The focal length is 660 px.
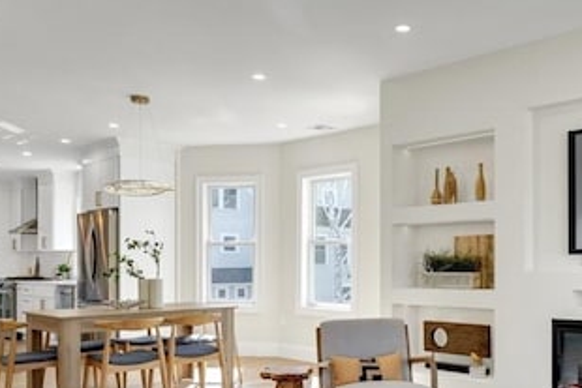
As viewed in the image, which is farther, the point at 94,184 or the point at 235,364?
the point at 94,184

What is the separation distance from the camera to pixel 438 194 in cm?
512

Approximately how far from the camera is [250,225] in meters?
8.69

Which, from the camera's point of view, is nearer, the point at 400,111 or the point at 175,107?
the point at 400,111

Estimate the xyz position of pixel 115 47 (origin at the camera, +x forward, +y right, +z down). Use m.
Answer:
(5.02, -1.19, -1.01)

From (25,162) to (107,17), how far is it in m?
6.60

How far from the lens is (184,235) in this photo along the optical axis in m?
8.90

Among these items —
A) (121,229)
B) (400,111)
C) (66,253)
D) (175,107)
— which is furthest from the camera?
(66,253)

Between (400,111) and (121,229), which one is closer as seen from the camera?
(400,111)

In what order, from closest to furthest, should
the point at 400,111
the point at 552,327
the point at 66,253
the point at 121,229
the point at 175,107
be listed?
the point at 552,327 < the point at 400,111 < the point at 175,107 < the point at 121,229 < the point at 66,253

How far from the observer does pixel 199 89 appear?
238 inches

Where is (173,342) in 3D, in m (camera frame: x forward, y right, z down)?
(5.71, -0.96, 1.25)

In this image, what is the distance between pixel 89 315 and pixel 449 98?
3343 millimetres

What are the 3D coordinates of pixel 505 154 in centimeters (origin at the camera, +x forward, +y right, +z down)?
(450, 151, -28)

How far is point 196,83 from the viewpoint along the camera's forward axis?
587 centimetres

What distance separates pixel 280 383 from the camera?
13.9ft

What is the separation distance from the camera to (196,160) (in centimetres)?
894

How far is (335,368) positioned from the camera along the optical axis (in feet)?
13.5

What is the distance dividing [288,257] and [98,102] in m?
2.90

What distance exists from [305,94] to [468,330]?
259 cm

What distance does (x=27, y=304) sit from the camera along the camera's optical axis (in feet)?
35.7

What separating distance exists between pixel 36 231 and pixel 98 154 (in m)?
3.22

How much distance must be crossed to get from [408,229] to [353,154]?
2306mm
